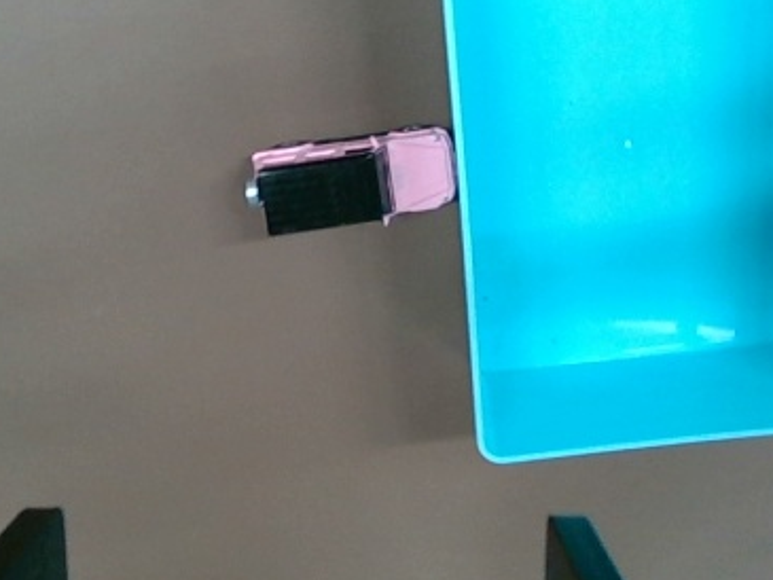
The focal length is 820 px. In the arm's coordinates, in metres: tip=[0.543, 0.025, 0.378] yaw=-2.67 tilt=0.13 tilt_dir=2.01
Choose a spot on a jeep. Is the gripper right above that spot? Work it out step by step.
Jeep: at (346, 185)
Where the gripper would land: (345, 189)
Gap right in the picture ≈ 0.000 m
Gap up in the picture ≈ 0.003 m
Picture right, in the arm's axes = (cos(yaw), sin(yaw)) = (cos(-2.67), sin(-2.67)) = (-0.891, -0.454)
Picture up, in the arm's axes = (-sin(yaw), cos(yaw)) = (0.454, -0.891)
Move = gap right × picture right + gap up × picture up = 0.000 × (-0.891, -0.454) + 0.003 × (0.454, -0.891) = (0.001, -0.003) m
New position = tip + move = (0.543, 0.025) + (0.001, -0.003) = (0.544, 0.022) m
Length of the move = √(0.001² + (-0.003)²) = 0.003 m
Lined up (within 0.02 m)? 0.003 < 0.02, so yes
